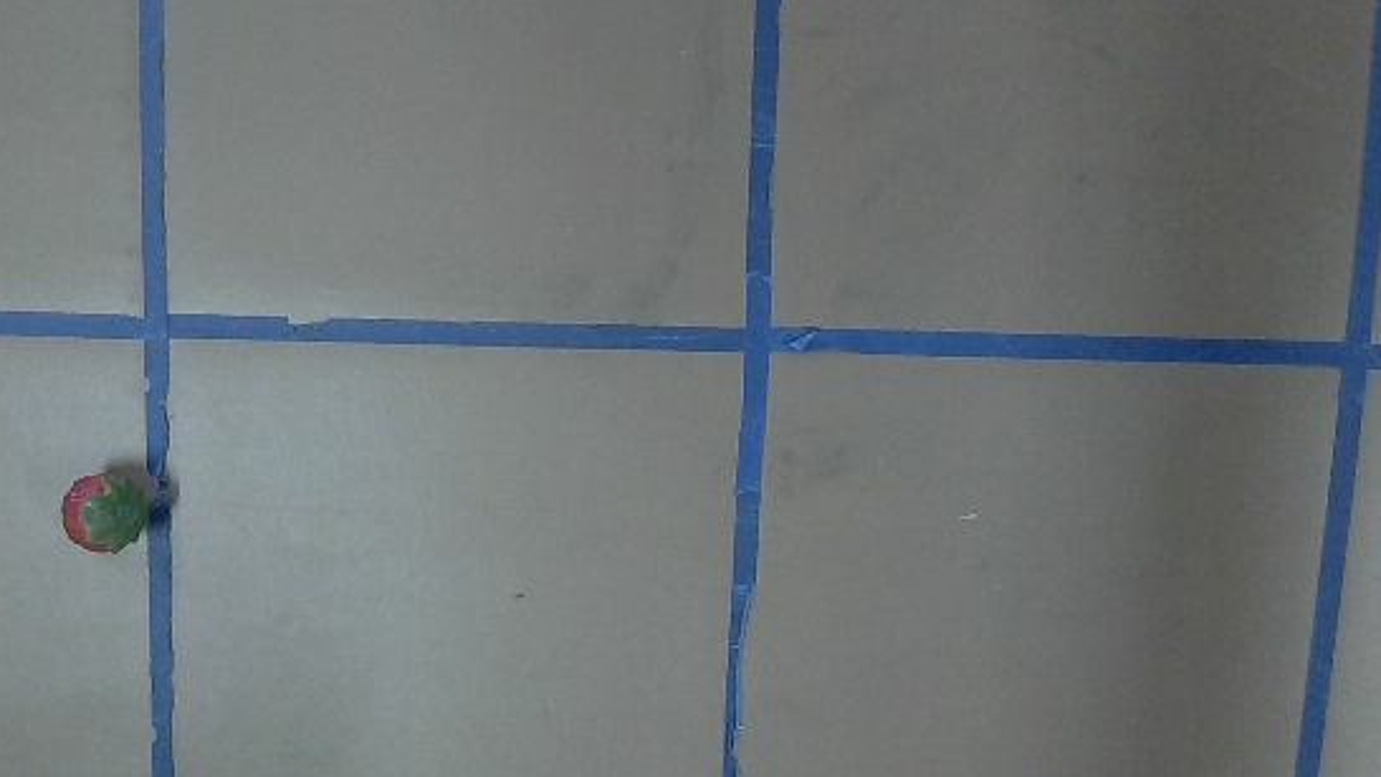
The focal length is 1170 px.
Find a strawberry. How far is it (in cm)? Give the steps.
Location: (107, 507)
Endpoints: (104, 474), (104, 550)
Apparent size = 550 - 474 = 76 px
Real size ≈ 3.0 cm
Distance from the camera = focal length · real size / apparent size = 1170 · 3.0 / 76 = 46.2 cm
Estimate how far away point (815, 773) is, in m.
0.489
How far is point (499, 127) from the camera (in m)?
0.461
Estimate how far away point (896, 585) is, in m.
0.478
